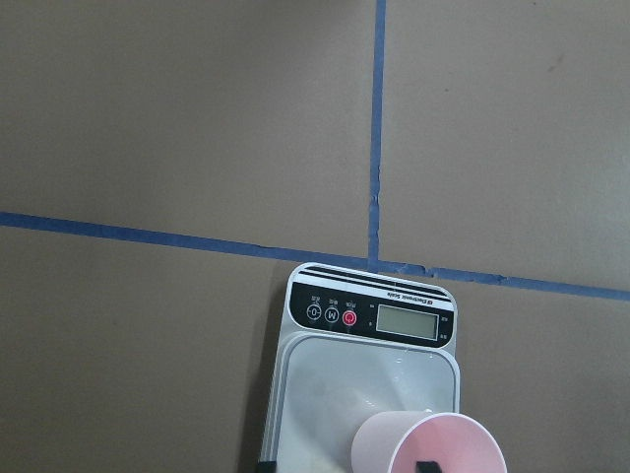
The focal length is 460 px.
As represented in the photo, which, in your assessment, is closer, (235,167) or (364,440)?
(364,440)

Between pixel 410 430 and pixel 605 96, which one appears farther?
pixel 605 96

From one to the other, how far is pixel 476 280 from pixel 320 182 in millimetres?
170

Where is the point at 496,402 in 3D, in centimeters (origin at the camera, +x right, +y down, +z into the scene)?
(15.9, 14.3, 40.2)

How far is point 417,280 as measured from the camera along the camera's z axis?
1.331ft

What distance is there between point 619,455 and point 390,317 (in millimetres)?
269

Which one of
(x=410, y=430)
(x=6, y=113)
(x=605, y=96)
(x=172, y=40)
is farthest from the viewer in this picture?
(x=605, y=96)

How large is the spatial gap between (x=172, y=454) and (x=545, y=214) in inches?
15.77

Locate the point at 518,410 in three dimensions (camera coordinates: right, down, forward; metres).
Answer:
(0.180, 0.152, 0.406)

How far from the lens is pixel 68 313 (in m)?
0.326

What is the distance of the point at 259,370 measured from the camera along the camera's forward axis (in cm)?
35.4

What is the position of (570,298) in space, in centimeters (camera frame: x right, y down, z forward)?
(24.9, 5.7, 44.6)

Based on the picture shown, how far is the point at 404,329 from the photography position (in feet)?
1.221

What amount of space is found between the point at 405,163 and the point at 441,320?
14.8cm

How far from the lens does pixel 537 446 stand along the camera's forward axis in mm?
404

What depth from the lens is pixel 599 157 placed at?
49.4 cm

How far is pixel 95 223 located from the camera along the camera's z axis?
0.344 metres

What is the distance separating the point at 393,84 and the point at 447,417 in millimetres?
307

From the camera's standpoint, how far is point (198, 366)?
1.123 feet

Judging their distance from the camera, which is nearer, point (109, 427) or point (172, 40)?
point (109, 427)

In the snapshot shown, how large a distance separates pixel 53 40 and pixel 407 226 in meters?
0.330

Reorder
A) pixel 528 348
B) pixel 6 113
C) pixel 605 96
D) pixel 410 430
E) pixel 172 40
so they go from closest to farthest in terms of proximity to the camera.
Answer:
pixel 410 430
pixel 6 113
pixel 172 40
pixel 528 348
pixel 605 96

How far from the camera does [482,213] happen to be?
43.9 cm
